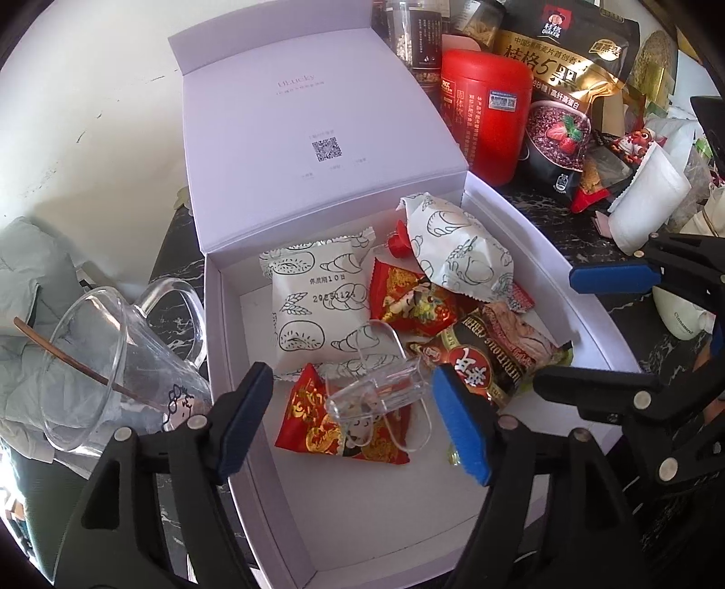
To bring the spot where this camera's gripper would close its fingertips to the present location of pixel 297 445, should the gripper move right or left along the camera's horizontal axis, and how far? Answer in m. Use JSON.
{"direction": "left", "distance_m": 0.030}

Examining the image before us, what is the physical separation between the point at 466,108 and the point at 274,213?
21.0 cm

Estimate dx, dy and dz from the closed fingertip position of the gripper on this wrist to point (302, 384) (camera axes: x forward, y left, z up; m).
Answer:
(0.017, 0.029, -0.018)

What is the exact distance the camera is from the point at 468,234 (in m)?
0.15

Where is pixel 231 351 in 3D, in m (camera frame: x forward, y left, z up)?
(0.161, 0.077, -0.039)

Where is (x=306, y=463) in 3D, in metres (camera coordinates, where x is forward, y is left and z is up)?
(0.142, 0.028, -0.104)

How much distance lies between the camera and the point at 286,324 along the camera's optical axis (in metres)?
0.15

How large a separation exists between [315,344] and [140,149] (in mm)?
489

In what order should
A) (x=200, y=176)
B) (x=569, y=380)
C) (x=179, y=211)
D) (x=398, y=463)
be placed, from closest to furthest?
(x=569, y=380) < (x=398, y=463) < (x=200, y=176) < (x=179, y=211)

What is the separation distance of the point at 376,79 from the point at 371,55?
0.149 feet

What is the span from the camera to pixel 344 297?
6.34 inches

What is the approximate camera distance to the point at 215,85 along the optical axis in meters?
0.19

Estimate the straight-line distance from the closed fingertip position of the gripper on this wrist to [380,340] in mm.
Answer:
30

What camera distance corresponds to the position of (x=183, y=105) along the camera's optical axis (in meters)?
0.19

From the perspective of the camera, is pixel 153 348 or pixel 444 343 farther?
pixel 444 343

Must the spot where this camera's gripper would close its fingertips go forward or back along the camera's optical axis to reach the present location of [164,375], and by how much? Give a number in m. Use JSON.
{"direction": "back", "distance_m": 0.025}

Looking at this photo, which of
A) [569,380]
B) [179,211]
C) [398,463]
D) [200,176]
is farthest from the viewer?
[179,211]

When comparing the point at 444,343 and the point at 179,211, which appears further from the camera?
the point at 179,211

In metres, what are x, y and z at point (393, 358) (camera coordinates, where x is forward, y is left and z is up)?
(0.158, -0.023, -0.040)

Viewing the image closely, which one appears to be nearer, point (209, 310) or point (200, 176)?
point (209, 310)

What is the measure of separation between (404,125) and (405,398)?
0.20 metres

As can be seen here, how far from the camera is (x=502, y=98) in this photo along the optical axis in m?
0.19

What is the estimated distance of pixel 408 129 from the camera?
0.657 feet

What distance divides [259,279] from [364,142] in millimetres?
136

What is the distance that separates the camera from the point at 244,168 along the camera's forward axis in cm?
18.4

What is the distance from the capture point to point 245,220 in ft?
0.59

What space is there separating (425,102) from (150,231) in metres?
0.57
